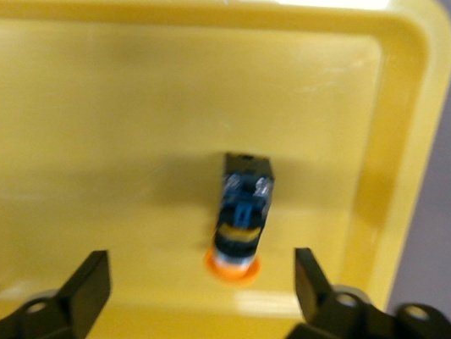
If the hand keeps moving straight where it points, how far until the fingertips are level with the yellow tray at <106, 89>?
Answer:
5.2 cm forward.
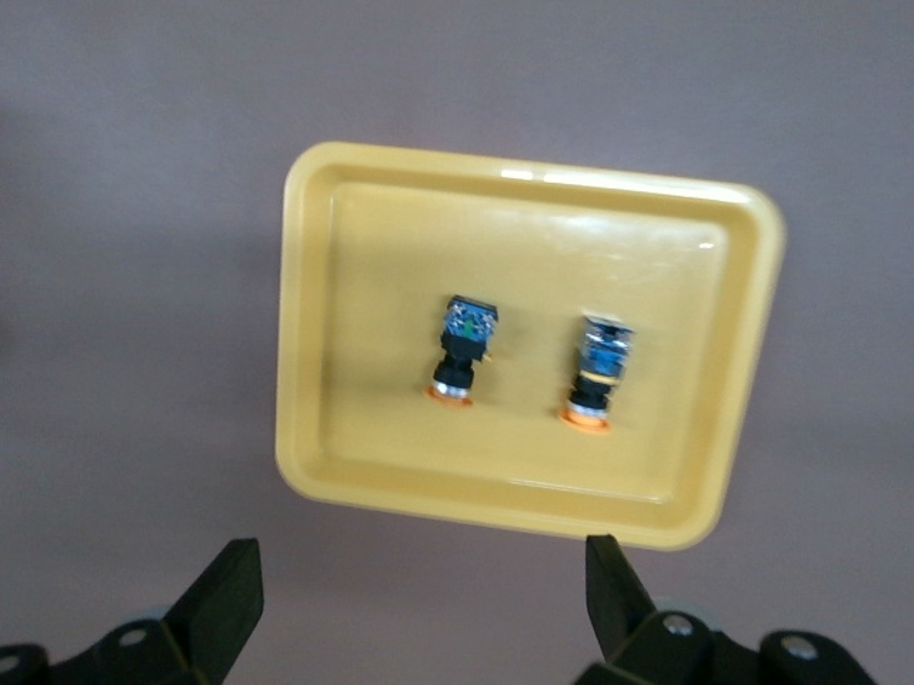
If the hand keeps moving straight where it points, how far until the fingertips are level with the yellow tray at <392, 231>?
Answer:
25.5 cm forward.
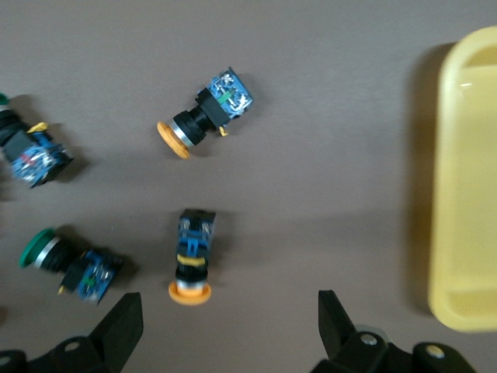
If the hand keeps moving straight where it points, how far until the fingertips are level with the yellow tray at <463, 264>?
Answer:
12.8 cm forward.
